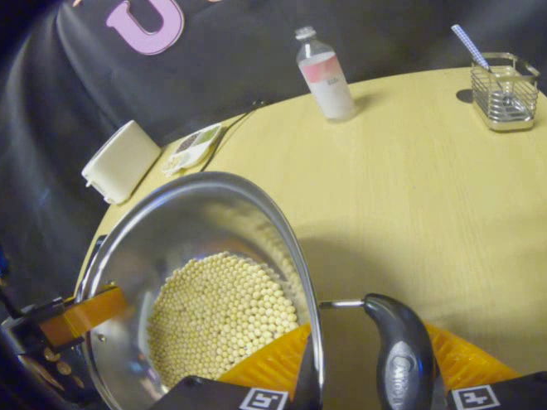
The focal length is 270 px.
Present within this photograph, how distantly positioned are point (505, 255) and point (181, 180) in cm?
30.4

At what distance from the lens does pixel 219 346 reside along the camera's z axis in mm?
187

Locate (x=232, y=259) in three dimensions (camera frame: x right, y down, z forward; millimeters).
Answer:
(-38, 53, 229)

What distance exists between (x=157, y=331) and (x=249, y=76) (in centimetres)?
59.6

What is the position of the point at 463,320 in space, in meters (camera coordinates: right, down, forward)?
(0.151, 0.114, 0.161)

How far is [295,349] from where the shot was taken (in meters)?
0.101

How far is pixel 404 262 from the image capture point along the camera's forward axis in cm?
22.5

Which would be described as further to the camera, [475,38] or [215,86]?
[215,86]

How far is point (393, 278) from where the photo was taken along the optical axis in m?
0.221

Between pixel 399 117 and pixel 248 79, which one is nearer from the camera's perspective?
pixel 399 117

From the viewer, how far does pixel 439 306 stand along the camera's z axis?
0.593ft

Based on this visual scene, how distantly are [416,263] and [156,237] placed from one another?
0.830 ft

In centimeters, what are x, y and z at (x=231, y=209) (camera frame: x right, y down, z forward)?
(-3.2, 0.3, 20.0)

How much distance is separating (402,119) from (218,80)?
471mm

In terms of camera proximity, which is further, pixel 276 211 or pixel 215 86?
pixel 215 86

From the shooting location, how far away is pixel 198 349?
19.4cm

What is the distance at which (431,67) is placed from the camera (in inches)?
17.01

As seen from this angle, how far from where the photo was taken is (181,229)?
9.35 inches

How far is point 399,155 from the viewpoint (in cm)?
31.7

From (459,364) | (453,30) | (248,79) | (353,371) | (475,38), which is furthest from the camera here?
(248,79)

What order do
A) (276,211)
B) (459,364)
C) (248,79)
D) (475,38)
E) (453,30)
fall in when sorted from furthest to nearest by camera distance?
(248,79), (475,38), (453,30), (276,211), (459,364)

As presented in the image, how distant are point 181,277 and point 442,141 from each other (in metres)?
0.369

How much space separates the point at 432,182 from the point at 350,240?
0.125 meters
